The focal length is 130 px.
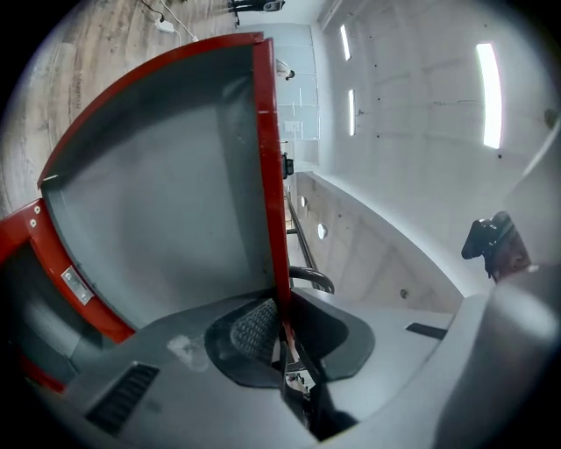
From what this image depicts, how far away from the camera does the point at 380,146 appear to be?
9.141 ft

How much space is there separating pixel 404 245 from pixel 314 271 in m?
1.654

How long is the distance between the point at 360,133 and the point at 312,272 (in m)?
4.768

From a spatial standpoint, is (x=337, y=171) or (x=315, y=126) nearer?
(x=315, y=126)

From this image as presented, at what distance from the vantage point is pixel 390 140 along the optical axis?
2464 mm

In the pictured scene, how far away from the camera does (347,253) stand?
15.647ft

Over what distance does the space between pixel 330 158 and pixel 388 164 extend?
6.730ft

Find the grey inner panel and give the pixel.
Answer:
(167,194)

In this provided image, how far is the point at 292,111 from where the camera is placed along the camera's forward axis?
3351 millimetres

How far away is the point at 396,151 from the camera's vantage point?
7.778 feet

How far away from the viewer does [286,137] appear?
3.812 metres

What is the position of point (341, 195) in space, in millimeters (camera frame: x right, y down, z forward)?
(1251, -560, 2694)

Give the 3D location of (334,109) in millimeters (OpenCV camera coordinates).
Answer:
(1638, -3626, 3334)

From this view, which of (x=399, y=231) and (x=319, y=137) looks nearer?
(x=399, y=231)

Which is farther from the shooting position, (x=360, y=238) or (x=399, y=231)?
(x=360, y=238)

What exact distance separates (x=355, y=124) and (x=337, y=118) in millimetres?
1234

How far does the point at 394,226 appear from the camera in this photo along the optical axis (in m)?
1.393

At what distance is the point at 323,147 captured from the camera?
4.051 m
